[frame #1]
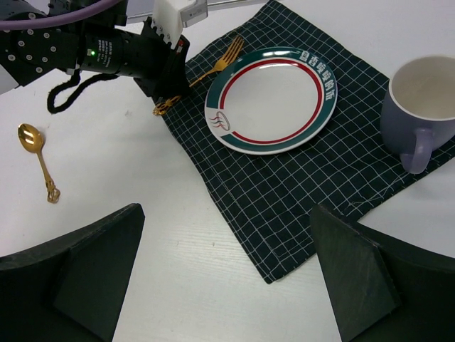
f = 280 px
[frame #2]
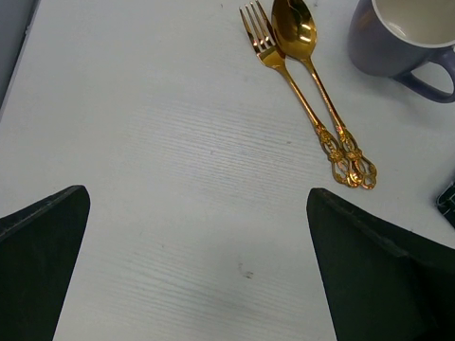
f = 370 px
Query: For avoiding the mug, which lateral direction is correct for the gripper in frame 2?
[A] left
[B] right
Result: A
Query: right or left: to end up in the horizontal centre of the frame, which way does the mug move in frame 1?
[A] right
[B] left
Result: B
